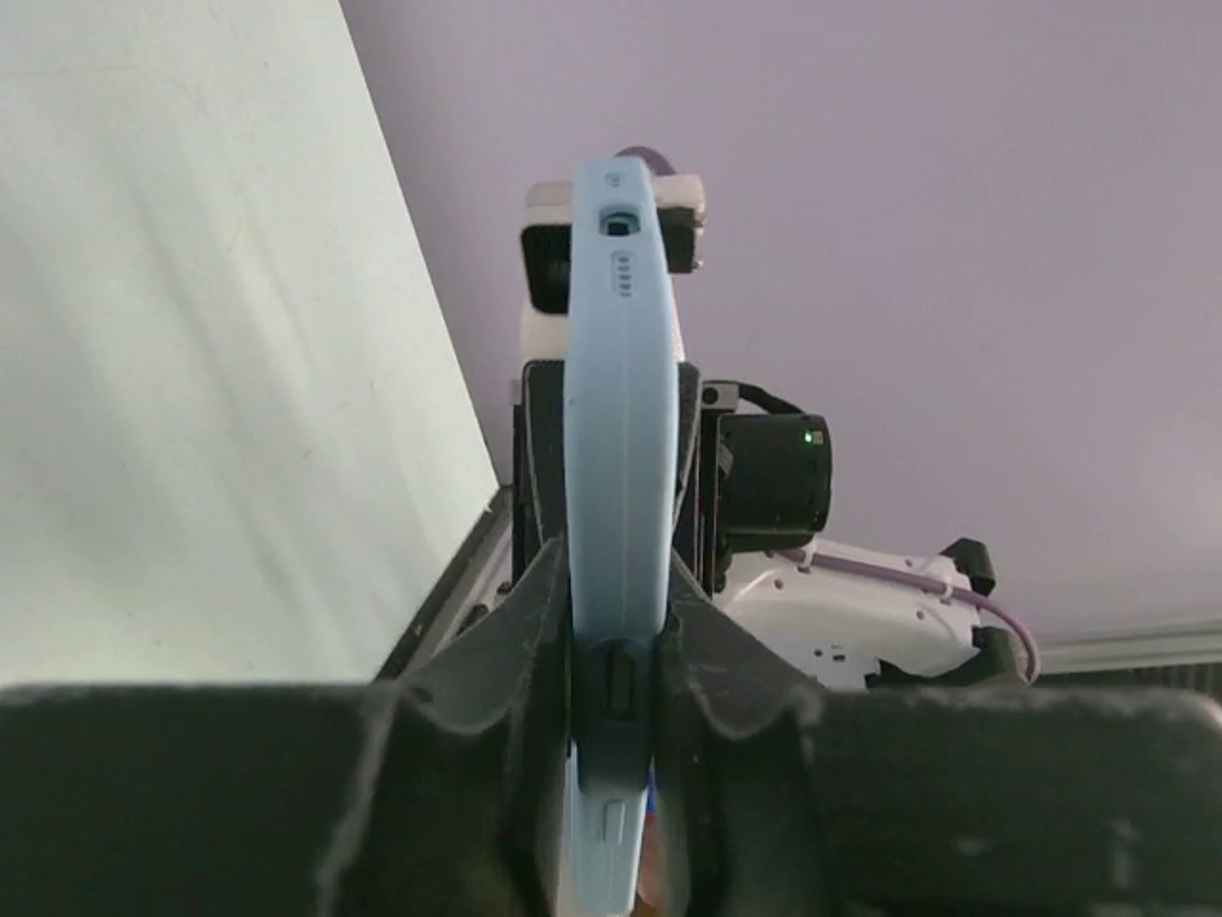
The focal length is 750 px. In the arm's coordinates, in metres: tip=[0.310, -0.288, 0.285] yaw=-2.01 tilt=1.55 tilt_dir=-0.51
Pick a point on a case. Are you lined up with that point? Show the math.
Case: at (621, 419)
Going straight down, the gripper lands: left of the image
Offset right in the image ≈ -0.063 m, after correcting for the viewing angle (in raw pixels, the point is right of the landing spot)
Offset up in the image ≈ -0.019 m
Image right, in the arm's axes = (cos(yaw), sin(yaw)) = (cos(-2.01), sin(-2.01)) = (-0.425, -0.905)
Image up, in the arm's axes = (-sin(yaw), cos(yaw)) = (0.905, -0.425)
Move = offset right · image right + offset up · image up = -0.063 · (-0.425, -0.905) + (-0.019) · (0.905, -0.425) = (0.010, 0.065) m
Target = tip + move = (0.310, -0.288) + (0.010, 0.065) = (0.320, -0.223) m
Length of the move = √(0.010² + 0.065²) = 0.066 m
Lined up (within 0.02 m)? 0.066 ≥ 0.02, so no
